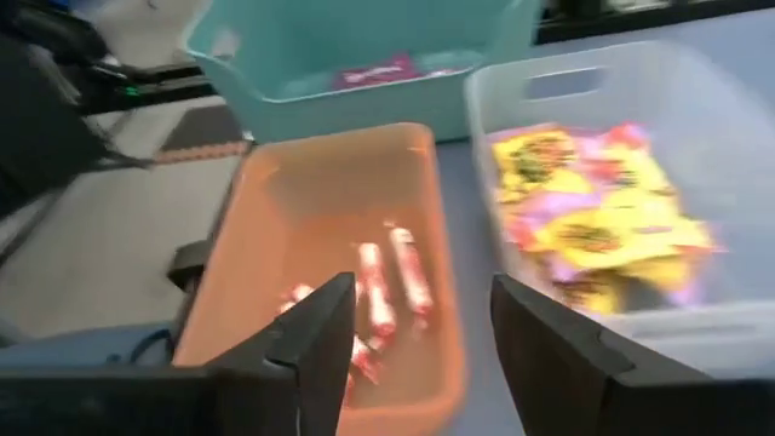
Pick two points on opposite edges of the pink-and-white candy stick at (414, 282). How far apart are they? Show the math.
Real size ≈ 6.9 cm
Opposite edges: (400, 227), (426, 326)
Size in the image = √((426 − 400)² + (326 − 227)²) = 102 px
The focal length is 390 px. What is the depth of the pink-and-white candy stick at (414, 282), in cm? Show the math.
Depth = focal length × real size / size in the image = 390 × 6.9 / 102 = 26.4 cm
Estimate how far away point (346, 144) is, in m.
0.269
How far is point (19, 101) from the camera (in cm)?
164.2
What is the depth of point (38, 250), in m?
1.628
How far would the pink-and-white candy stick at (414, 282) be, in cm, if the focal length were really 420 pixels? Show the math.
Depth = focal length × real size / size in the image = 420 × 6.9 / 102 = 28.4 cm
